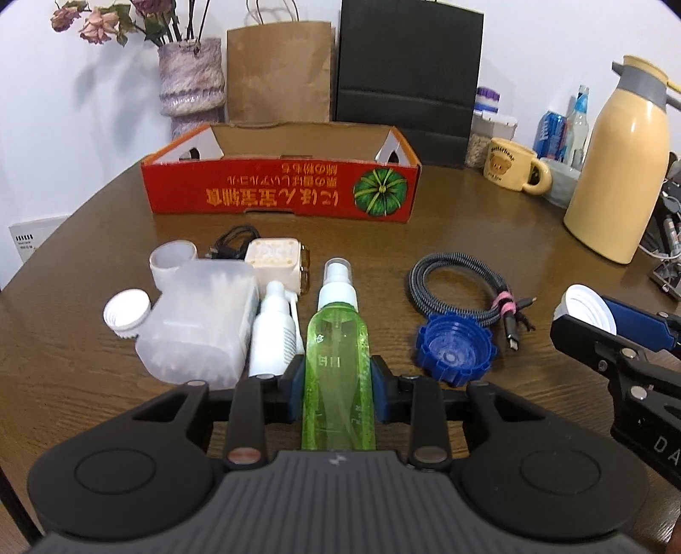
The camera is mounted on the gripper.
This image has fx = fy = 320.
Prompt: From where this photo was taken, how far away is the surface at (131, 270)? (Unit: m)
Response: 0.271 m

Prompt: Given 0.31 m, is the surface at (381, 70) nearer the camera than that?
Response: no

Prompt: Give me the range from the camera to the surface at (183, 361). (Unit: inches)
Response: 6.7 in

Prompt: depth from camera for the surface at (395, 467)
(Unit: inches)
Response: 2.2 in

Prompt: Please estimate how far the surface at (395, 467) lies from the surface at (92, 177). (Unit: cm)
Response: 96.8 cm

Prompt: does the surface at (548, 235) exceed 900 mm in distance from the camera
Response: no

